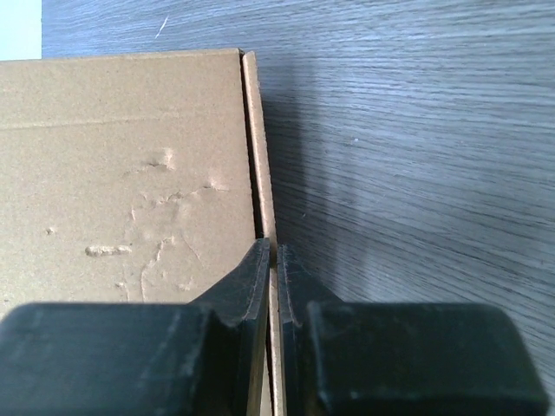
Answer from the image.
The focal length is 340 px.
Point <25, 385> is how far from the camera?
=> 0.030 m
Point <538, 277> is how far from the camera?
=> 0.114 m
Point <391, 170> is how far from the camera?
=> 0.149 m
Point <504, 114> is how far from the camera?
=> 0.119 m
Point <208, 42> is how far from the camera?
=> 0.238 m
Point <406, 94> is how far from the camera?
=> 0.143 m
